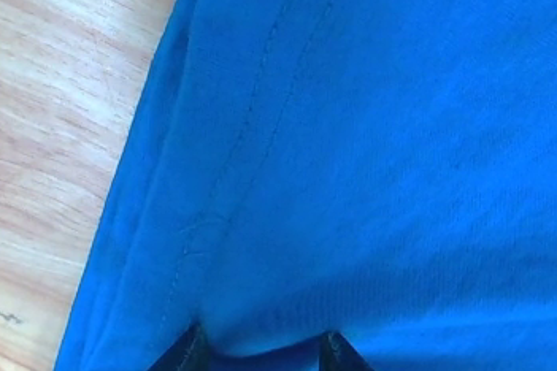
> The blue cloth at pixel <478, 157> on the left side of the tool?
Nope
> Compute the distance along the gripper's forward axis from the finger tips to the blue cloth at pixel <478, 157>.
1.8 centimeters
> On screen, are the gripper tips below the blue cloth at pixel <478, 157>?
Yep
